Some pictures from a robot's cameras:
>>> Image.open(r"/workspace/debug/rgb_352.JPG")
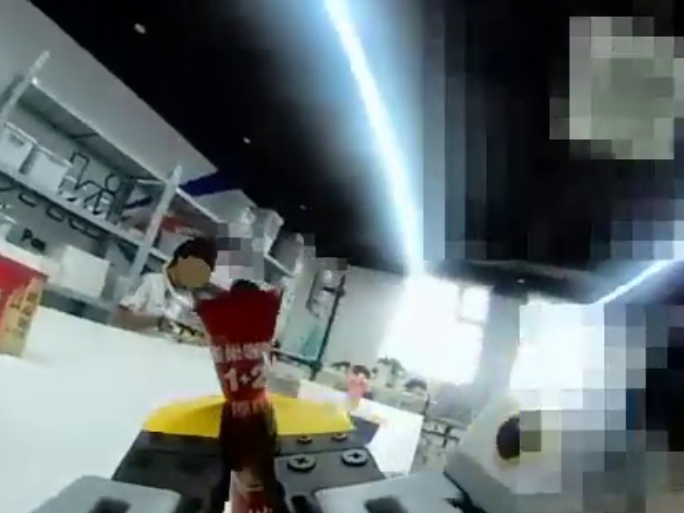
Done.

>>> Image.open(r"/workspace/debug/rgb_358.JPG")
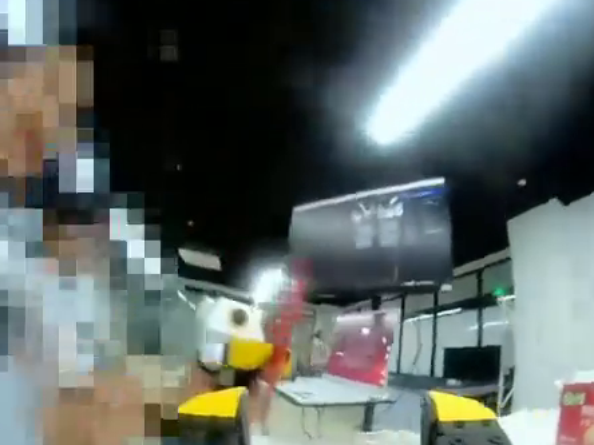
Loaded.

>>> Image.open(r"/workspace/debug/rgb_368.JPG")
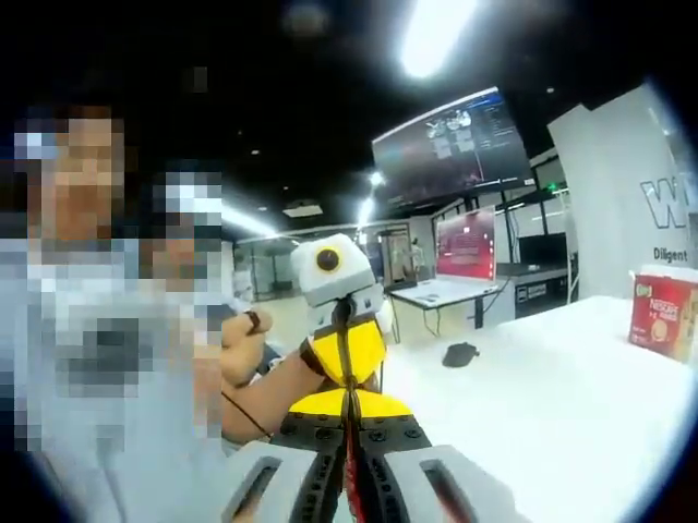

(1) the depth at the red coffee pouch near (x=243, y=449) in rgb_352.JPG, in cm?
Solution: That's 9 cm.
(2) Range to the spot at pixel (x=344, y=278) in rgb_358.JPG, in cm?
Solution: Close to 87 cm.
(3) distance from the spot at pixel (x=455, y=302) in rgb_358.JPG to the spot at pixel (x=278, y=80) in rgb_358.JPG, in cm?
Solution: roughly 375 cm
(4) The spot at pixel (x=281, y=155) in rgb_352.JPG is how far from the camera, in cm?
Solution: Roughly 339 cm.
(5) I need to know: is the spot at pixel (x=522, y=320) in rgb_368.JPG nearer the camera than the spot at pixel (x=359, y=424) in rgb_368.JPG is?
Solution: No
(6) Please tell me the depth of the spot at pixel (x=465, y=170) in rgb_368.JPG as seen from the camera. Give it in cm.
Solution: I'd say 61 cm.
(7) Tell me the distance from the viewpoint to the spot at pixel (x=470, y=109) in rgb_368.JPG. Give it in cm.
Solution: It's 51 cm away.
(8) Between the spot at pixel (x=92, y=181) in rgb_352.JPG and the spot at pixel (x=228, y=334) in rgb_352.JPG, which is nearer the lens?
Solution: The spot at pixel (x=228, y=334) in rgb_352.JPG is the nearer one.
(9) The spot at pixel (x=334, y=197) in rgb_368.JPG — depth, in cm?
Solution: It's about 446 cm away.
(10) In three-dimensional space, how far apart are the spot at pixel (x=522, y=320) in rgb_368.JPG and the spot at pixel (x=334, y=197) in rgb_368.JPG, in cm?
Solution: It comes to 436 cm.
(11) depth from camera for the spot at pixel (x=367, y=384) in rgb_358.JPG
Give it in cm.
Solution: 67 cm from the camera.
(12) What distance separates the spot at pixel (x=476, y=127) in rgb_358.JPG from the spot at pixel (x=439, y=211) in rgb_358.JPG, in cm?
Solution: They're about 156 cm apart.
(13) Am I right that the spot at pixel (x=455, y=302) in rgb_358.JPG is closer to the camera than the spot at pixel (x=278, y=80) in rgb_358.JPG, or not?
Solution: No
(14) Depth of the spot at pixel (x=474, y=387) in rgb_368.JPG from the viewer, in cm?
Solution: I'd say 34 cm.
